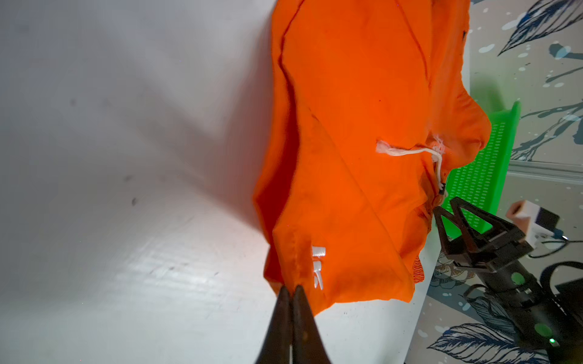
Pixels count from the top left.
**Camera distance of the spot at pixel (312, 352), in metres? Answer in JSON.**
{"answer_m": 0.060}

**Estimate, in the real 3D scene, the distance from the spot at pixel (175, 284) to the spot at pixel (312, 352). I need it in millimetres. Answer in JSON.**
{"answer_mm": 98}

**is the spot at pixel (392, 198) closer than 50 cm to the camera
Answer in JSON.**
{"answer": true}

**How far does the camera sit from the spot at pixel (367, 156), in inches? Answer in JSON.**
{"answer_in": 9.1}

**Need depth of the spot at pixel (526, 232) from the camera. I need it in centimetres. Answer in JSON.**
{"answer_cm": 31.2}

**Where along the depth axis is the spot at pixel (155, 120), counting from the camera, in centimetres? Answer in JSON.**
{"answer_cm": 10.1}

